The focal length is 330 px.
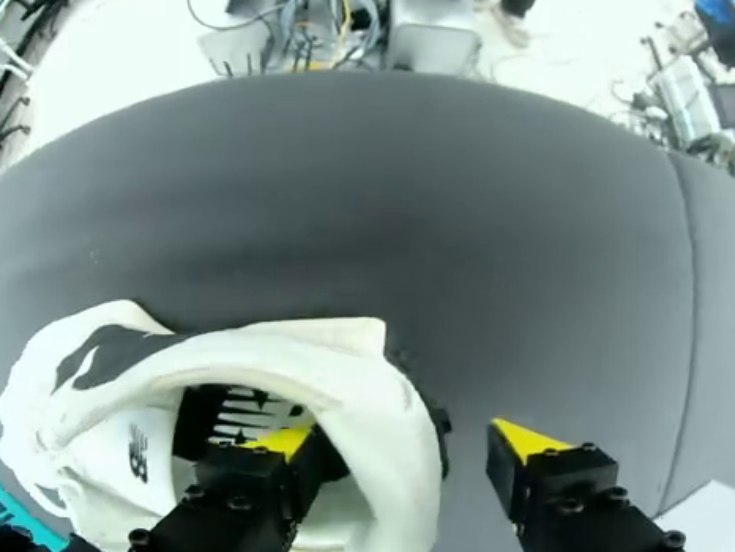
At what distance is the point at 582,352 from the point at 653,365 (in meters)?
0.077

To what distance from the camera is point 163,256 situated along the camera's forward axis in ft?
0.574

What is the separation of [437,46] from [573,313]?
865mm

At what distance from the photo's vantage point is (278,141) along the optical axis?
180mm

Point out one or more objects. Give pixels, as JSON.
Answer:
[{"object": "shoe", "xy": [111, 385]}]

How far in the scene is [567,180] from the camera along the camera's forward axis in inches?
7.11

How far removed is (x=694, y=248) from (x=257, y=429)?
1.117 feet

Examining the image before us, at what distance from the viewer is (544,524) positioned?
0.056m

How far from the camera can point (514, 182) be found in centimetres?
18.0

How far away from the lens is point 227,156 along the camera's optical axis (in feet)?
0.589

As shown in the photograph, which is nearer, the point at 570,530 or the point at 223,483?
the point at 570,530

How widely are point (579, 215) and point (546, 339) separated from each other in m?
0.084

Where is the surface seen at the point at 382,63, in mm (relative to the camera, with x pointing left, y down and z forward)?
(-24, -644, 863)

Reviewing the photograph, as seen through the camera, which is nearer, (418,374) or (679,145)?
(418,374)

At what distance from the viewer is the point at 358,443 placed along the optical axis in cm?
8.4

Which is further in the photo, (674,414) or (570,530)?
(674,414)

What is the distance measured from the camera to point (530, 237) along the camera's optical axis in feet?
0.581

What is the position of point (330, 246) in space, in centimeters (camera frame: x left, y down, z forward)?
(2.0, -1.5, 17.5)
